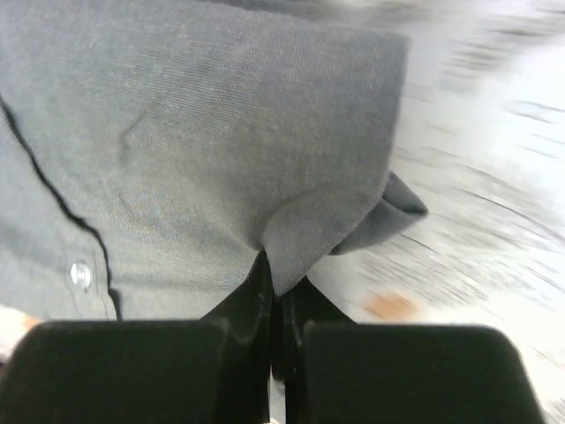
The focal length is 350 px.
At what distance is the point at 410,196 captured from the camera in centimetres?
13.2

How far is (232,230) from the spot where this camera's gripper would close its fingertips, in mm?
27

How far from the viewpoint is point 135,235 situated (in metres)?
0.18

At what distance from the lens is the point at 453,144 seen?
0.388 ft

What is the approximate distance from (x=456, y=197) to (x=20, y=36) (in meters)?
0.19

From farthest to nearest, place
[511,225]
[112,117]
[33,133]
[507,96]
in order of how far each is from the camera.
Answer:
1. [33,133]
2. [112,117]
3. [511,225]
4. [507,96]

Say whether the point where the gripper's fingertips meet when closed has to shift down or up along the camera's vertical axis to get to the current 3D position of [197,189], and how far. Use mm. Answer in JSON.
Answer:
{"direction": "up", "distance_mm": 31}

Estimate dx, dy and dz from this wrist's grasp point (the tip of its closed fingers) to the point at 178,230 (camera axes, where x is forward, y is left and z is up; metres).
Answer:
(0.024, 0.050, 0.012)

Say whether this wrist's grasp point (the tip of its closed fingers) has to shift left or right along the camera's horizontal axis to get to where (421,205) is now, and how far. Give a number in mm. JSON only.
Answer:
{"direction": "right", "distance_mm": 55}

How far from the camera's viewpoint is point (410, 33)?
0.10 m

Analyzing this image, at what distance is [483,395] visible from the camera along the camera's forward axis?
0.03 metres

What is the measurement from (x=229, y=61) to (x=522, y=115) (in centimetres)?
9.8

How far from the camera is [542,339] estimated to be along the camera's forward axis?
0.16 metres

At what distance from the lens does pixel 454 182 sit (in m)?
0.13

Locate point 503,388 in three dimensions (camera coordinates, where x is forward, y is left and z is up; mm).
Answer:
(30, -19, -15)

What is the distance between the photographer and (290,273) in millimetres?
112

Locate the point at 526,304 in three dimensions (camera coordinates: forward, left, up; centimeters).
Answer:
(15.2, -10.8, -3.9)

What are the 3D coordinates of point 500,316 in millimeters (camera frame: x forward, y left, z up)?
(160, -102, -47)

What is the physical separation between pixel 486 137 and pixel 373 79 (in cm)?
4.2

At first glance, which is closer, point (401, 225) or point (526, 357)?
point (401, 225)

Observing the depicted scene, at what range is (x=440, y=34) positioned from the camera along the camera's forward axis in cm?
10.0

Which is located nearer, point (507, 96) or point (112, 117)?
point (507, 96)

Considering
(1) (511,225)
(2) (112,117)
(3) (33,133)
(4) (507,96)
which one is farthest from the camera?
(3) (33,133)

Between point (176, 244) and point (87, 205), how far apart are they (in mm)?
55

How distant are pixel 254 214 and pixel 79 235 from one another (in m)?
0.12

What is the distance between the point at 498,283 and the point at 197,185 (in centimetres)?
13.9

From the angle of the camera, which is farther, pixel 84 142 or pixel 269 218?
pixel 84 142
